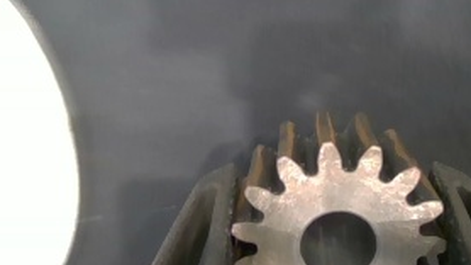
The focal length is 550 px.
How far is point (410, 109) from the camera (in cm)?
14.0
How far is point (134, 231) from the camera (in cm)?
15.5
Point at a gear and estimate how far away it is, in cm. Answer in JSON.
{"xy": [358, 197], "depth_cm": 10.1}
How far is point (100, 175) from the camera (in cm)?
15.0
